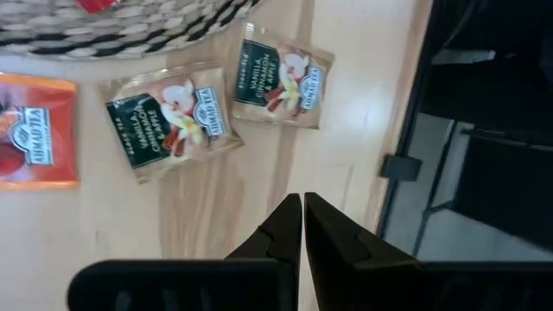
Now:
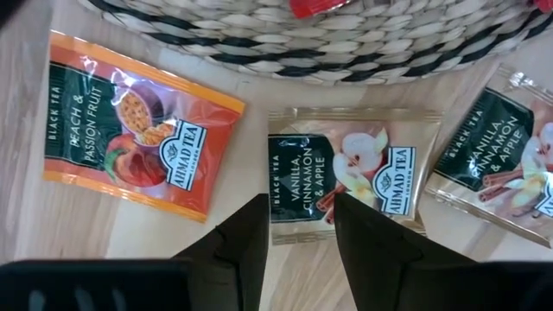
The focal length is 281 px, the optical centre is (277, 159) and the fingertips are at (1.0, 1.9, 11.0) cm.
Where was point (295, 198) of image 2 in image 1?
[144, 145]
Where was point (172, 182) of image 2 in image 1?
[33, 162]
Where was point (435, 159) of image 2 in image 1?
[231, 92]
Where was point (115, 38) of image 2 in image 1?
out of view
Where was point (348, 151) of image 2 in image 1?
[169, 100]
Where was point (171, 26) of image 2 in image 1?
out of view
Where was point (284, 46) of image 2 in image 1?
[91, 34]
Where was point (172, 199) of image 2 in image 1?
[38, 177]
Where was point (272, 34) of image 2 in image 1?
[77, 27]
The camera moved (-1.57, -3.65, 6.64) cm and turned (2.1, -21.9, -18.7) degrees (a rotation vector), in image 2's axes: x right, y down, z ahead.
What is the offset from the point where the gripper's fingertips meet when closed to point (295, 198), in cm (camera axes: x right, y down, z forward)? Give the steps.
Match in image 1: (144, 145)
Lens distortion: small
Without the rotation = (144, 145) rotated by (-2.1, 21.9, 18.7) degrees = (267, 135)
Disparity in y = 135 - 198 = -63 px
Pixels from centre = 135 - 159 = -24 px
Depth = (focal length * move down - pixels from centre * move ahead) / disparity = (281 * (-3.65) - (-24) * 6.64) / (-63) = (-1025.65 - (-159.36)) / (-63) = -866.29 / (-63) = 13.8 cm
Right of the camera = (x - centre x) * depth / focal length = (295 - 277) * 13.8 / 281 = 0.9 cm
Down from the camera = (y - centre y) * depth / focal length = (198 - 159) * 13.8 / 281 = 1.9 cm
Offset = (right, down, depth) - fingertips = (0.9, 1.9, 13.8) - (1.0, 1.9, 11.0) = (-0.1, 0.0, 2.8) cm
Between the fingers? no
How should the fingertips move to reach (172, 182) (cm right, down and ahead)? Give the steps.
Match in image 1: (33, 162)
Lens distortion: small
Without the rotation = (33, 162) rotated by (-2.1, 21.9, 18.7) degrees = (186, 123)
Disparity in y = 123 - 182 = -59 px
Pixels from centre = 123 - 159 = -36 px
Depth = (focal length * move down - pixels from centre * move ahead) / disparity = (281 * (-3.65) - (-36) * 6.64) / (-59) = (-1025.65 - (-239.04)) / (-59) = -786.61 / (-59) = 13.3 cm
Right of the camera = (x - centre x) * depth / focal length = (172 - 277) * 13.3 / 281 = -5.0 cm
Down from the camera = (y - centre y) * depth / focal length = (182 - 159) * 13.3 / 281 = 1.1 cm
Offset = (right, down, depth) - fingertips = (-5.0, 1.1, 13.3) - (1.0, 1.9, 11.0) = (-6.0, -0.8, 2.3) cm
Between the fingers? no
